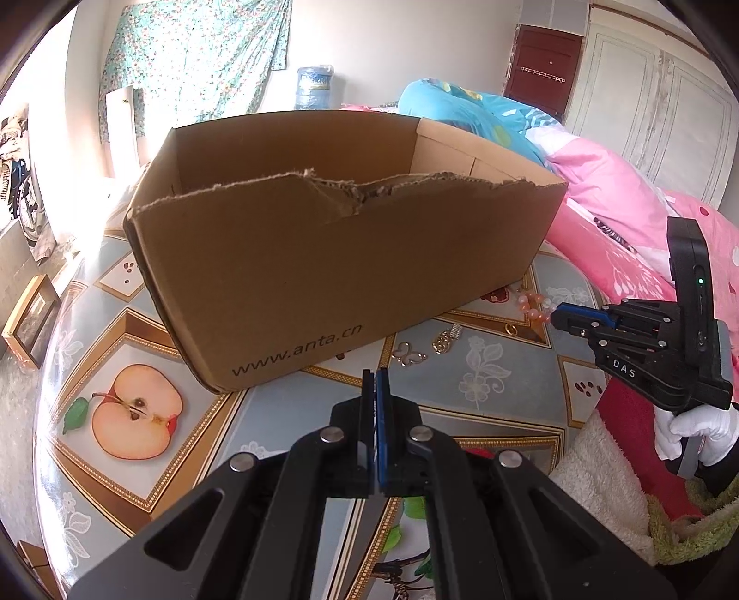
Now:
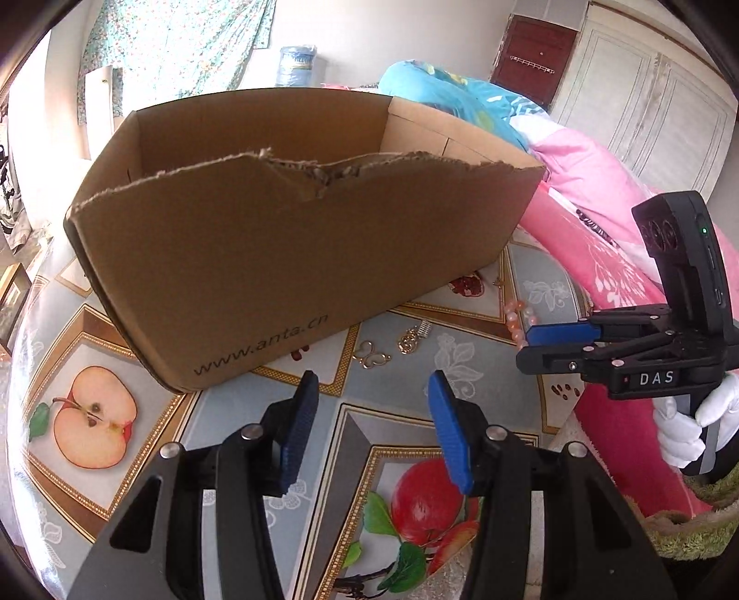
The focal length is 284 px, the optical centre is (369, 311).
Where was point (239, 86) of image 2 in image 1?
[260, 107]
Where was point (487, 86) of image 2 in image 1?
[502, 100]
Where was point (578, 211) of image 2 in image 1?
[596, 219]
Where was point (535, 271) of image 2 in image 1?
[556, 278]
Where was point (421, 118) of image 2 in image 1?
[448, 139]
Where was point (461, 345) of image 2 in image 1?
[490, 346]
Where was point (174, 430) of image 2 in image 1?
[220, 425]
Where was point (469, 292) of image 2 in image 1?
[495, 298]
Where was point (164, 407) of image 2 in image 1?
[210, 403]
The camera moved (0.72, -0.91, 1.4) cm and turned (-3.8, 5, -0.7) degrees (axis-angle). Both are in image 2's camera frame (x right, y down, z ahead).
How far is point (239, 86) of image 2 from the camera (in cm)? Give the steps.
Match in image 1: (260, 107)
Lens distortion: too large to triangulate
Estimated depth ≈ 120.9 cm
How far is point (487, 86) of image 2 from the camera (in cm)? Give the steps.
Match in image 1: (502, 100)
Lens distortion: too large to triangulate
Estimated depth ≈ 56.0 cm
